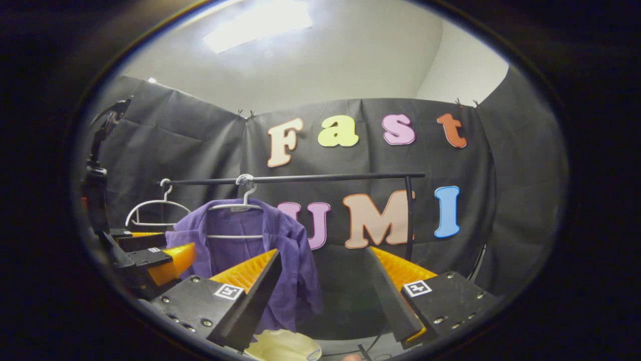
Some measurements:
[request] Give me the direct distance from the spot at x=207, y=103 to the spot at x=273, y=129. [centimetres]
[reply] 60.9
[request] Give me the direct distance from the spot at x=210, y=258 to the spot at x=364, y=122. [centimetres]
[reply] 99.6
[request] Give me the direct distance from the spot at x=211, y=196 to the spot at x=245, y=119. [centimetres]
[reply] 84.5
[request] Going by depth from the camera, is the spot at x=245, y=119 the nearer one relative to the spot at x=207, y=103? (yes/no)
[reply] no
[request] distance camera the spot at x=211, y=196
[centimetres]
[reply] 75.9
